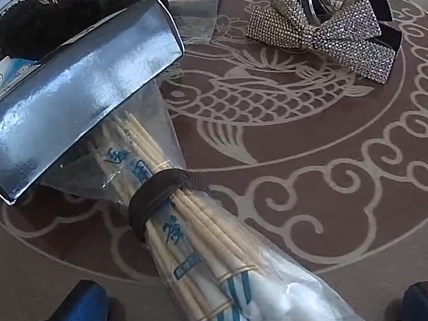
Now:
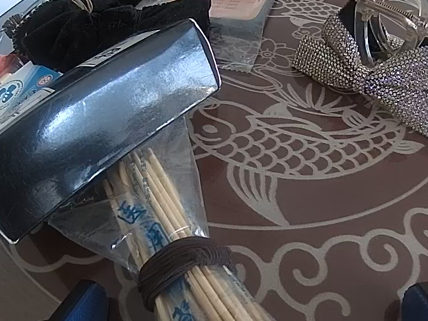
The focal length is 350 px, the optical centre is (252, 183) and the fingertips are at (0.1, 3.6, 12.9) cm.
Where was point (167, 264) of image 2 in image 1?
[152, 189]
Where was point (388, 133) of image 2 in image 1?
[339, 81]
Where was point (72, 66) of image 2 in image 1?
[50, 50]
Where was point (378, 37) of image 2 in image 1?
[322, 0]
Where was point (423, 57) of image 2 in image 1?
[362, 10]
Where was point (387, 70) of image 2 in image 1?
[331, 26]
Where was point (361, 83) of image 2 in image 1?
[309, 40]
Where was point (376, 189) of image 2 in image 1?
[333, 127]
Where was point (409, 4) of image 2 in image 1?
out of view
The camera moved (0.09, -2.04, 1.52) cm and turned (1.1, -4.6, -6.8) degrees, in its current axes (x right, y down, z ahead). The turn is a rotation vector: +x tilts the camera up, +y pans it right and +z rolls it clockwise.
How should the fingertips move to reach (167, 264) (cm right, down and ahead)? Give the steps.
Match in image 1: (152, 189)
Lens distortion: small
Without the rotation = (152, 189) rotated by (-1.1, 4.6, 6.8) degrees = (181, 186)
Disparity in y = 186 - 264 = -78 px
Pixels from centre = 186 - 183 = 3 px
Depth = (focal length · move down - pixels from centre · move ahead) / disparity = (350 · (-2.04) - 3 · 1.52) / (-78) = (-714 - 4.56) / (-78) = -718.56 / (-78) = 9.2 cm
Right of the camera = (x - centre x) · depth / focal length = (167 - 252) · 9.2 / 350 = -2.2 cm
Down from the camera = (y - centre y) · depth / focal length = (264 - 183) · 9.2 / 350 = 2.1 cm
Offset = (right, down, depth) - fingertips = (-2.2, 2.1, 9.2) - (0.1, 3.6, 12.9) = (-2.3, -1.5, -3.7) cm
Between the fingers? no
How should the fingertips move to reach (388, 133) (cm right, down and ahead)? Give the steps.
Match in image 1: (339, 81)
Lens distortion: too large to triangulate
Depth by eye ≈ 15.9 cm
Right of the camera ≈ 6.6 cm
Down from the camera ≈ -2.4 cm
Offset = (right, down, depth) - fingertips = (6.6, -2.4, 15.9) - (0.1, 3.6, 12.9) = (6.5, -6.0, 3.0) cm
Between the fingers? no
